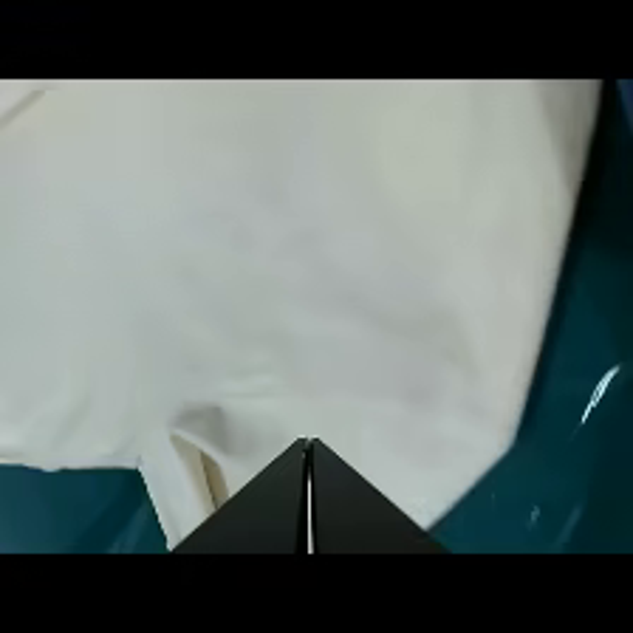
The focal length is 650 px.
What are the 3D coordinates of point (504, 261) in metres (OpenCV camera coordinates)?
(0.089, -0.035, 0.252)

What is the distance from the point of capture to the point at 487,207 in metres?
0.245

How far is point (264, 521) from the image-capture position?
0.119 m

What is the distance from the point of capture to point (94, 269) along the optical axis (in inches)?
14.01

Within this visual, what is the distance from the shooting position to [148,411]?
389 mm

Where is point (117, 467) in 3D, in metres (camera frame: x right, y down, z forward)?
(-0.106, 0.078, 0.434)

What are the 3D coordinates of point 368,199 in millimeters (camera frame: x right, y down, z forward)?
(38, -62, 265)

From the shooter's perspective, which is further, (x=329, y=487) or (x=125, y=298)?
(x=125, y=298)

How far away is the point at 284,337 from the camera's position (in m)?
0.318

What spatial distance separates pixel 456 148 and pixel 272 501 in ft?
0.554

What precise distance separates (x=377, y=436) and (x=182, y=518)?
16.6cm

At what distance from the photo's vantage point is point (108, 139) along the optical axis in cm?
31.3

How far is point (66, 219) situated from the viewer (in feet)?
1.143

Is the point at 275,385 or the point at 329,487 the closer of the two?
the point at 329,487

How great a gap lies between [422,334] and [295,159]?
9.3 cm

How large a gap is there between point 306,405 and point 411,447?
0.056 m

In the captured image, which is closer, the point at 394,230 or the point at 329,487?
the point at 329,487

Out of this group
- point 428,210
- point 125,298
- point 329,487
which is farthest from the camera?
point 125,298

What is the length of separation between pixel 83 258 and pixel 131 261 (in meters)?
0.033

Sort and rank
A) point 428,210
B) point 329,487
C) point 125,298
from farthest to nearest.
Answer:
1. point 125,298
2. point 428,210
3. point 329,487

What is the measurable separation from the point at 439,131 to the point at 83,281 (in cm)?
21.3

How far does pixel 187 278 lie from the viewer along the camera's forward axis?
329mm

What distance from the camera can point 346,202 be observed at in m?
0.270
